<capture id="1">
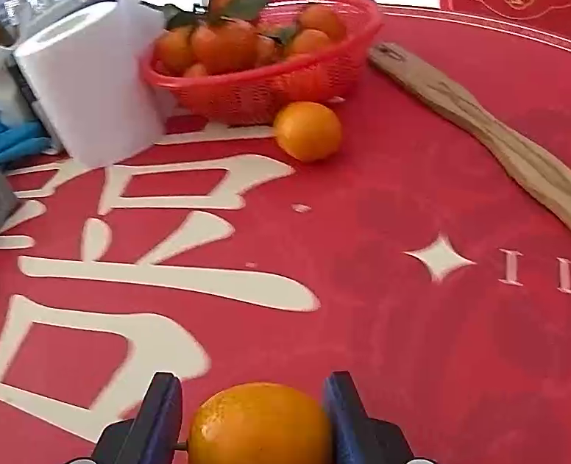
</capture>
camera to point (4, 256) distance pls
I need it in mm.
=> roughly 256 mm
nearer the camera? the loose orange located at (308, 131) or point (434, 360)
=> point (434, 360)
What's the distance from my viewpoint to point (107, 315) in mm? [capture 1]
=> roughly 203 mm
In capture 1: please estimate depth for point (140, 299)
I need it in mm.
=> roughly 206 mm
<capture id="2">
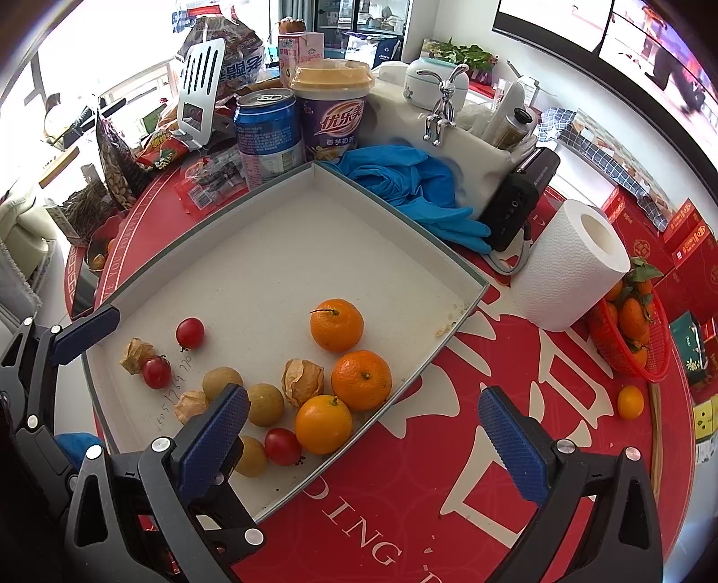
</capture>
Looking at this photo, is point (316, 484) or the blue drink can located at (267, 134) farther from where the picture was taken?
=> the blue drink can located at (267, 134)
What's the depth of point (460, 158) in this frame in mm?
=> roughly 213 mm
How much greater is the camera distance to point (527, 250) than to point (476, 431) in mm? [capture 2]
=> roughly 30 mm
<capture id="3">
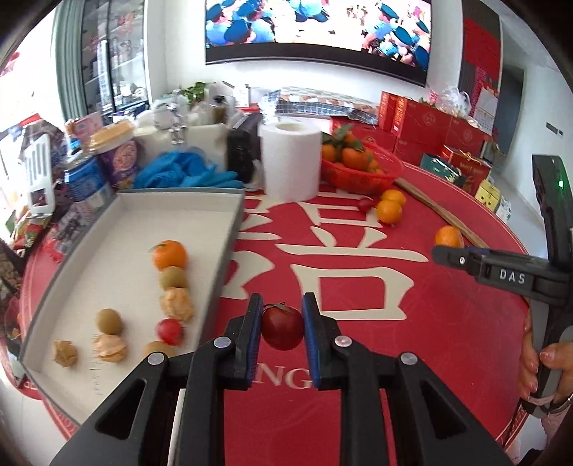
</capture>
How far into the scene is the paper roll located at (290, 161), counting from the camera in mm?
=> roughly 262 mm
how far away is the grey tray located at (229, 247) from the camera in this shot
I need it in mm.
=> roughly 214 mm
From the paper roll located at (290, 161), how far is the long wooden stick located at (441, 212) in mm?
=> roughly 267 mm
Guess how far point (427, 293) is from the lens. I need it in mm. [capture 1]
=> roughly 179 mm
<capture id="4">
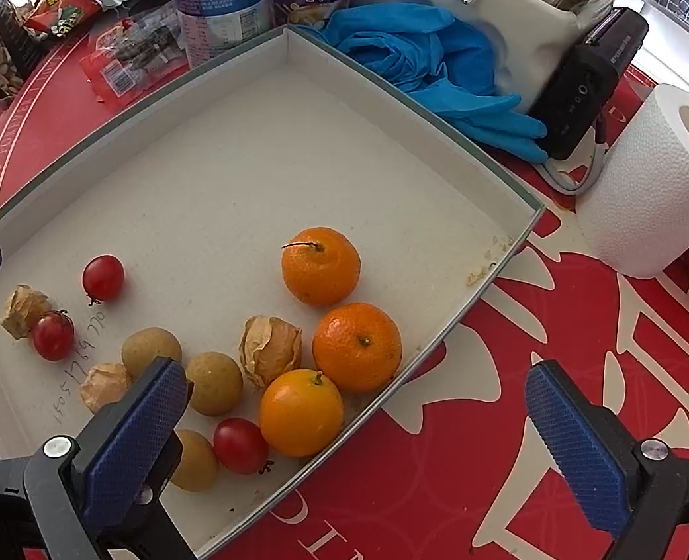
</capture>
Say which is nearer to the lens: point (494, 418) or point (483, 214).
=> point (494, 418)
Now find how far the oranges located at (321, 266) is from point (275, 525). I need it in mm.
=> roughly 118 mm
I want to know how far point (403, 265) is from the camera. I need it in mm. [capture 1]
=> roughly 192 mm
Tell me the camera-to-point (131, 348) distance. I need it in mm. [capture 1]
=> roughly 187 mm
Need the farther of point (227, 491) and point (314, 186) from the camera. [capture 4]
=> point (314, 186)
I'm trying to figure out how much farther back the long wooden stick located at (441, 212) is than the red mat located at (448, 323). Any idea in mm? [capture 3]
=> roughly 130 mm
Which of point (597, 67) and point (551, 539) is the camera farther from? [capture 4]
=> point (597, 67)
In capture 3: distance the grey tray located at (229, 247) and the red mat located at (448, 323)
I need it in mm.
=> roughly 242 mm
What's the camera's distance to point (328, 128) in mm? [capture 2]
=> roughly 227 mm
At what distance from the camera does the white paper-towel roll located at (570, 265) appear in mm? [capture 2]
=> roughly 162 mm
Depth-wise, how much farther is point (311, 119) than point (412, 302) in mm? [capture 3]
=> roughly 1202 mm
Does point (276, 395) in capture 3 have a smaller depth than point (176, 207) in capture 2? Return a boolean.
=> true
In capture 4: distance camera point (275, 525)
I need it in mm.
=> roughly 156 mm
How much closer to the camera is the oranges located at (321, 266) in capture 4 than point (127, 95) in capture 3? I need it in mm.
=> 1158 mm
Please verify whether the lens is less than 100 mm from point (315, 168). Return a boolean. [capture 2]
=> false
